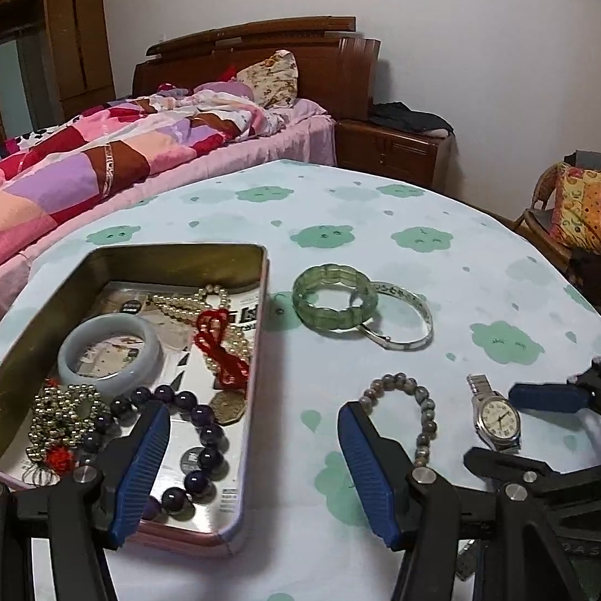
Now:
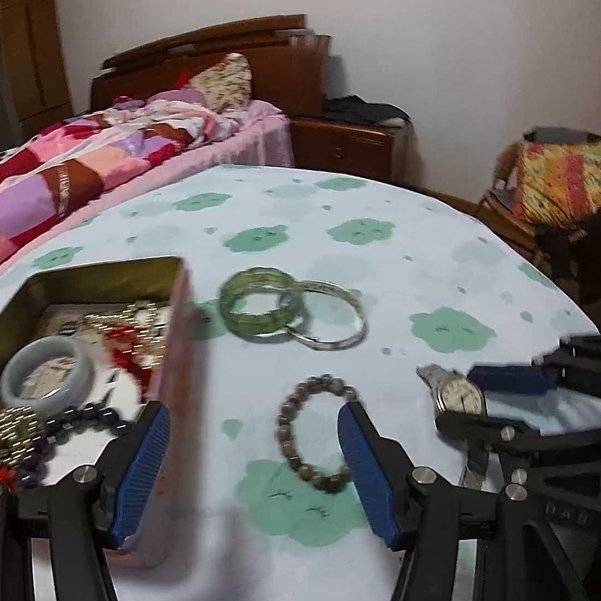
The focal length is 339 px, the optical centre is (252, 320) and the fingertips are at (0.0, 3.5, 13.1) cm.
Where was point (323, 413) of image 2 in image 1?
[396, 411]
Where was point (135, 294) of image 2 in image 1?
[203, 278]
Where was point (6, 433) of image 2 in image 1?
[66, 411]
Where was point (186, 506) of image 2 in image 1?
[266, 496]
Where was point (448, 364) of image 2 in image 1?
[498, 378]
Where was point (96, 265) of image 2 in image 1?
[167, 245]
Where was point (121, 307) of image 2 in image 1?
[188, 290]
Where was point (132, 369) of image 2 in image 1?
[210, 353]
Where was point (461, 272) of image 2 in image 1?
[514, 289]
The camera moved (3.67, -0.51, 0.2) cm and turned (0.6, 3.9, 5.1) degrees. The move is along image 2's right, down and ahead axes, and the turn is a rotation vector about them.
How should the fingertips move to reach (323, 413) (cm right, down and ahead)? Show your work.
Match in image 1: (396, 411)
Lens distortion: too large to triangulate
Depth ≈ 18.5 cm
Right of the camera ≈ 4.1 cm
Down from the camera ≈ 5.3 cm
Offset = (right, down, depth) - fingertips = (4.1, 5.3, 18.5) - (0.0, 3.5, 13.1) = (4.1, 1.8, 5.4) cm
Would the fingertips close on that exact spot? no
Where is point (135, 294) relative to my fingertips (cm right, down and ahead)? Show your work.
Match in image 1: (203, 278)
Lens distortion: too large to triangulate
Depth ≈ 26.4 cm
Right of the camera ≈ -9.5 cm
Down from the camera ≈ -2.1 cm
Offset = (right, down, depth) - fingertips = (-9.5, -2.1, 26.4) - (0.0, 3.5, 13.1) = (-9.5, -5.6, 13.3) cm
Would the fingertips close on that exact spot? no
